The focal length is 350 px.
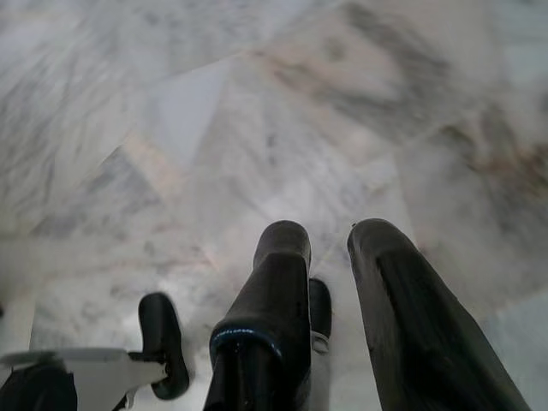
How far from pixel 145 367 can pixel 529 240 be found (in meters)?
0.655

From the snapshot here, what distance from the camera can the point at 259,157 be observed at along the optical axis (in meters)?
0.668

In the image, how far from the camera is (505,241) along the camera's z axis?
1.890 ft

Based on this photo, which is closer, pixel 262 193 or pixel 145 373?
pixel 145 373

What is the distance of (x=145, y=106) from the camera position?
735 millimetres

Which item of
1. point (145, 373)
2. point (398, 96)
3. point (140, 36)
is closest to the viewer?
point (145, 373)

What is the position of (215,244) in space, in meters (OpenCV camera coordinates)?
(-0.110, 0.083, 0.663)

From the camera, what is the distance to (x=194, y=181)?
685 millimetres

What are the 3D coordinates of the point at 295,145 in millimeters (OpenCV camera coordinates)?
(44, -105, 657)

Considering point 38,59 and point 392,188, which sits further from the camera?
point 38,59

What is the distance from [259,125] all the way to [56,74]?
1.757 feet

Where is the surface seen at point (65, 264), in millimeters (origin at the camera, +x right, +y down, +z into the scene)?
(-433, 132, 716)

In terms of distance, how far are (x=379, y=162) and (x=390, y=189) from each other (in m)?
0.053

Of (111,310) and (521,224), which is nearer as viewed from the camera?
(521,224)

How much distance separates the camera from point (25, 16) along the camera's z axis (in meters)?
0.864

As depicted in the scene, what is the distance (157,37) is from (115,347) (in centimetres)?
66.4

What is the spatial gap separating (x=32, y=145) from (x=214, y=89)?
45.4cm

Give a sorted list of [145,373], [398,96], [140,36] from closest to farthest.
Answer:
[145,373], [398,96], [140,36]

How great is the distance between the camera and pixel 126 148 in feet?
2.378

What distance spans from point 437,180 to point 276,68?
371 millimetres

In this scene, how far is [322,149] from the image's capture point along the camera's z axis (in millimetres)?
647

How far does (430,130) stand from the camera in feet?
2.016

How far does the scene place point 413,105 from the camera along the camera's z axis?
62.5 cm
